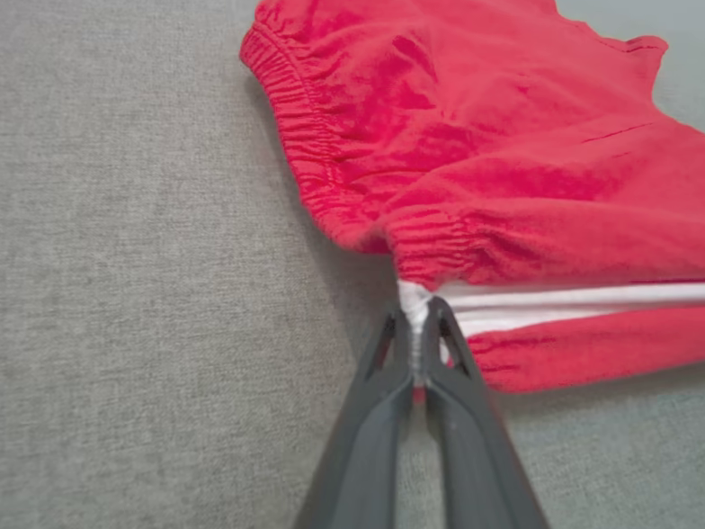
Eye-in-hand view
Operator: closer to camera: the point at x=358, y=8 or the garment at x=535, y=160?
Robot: The garment at x=535, y=160.
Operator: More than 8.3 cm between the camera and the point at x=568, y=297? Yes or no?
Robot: Yes.
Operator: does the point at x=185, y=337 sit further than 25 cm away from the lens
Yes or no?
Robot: No.
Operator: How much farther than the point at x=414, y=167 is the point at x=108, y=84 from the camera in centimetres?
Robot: ~3.2 cm.
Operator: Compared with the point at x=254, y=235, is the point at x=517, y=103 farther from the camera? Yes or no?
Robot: Yes.
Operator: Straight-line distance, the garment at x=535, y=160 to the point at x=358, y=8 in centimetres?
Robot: ~11.2 cm.
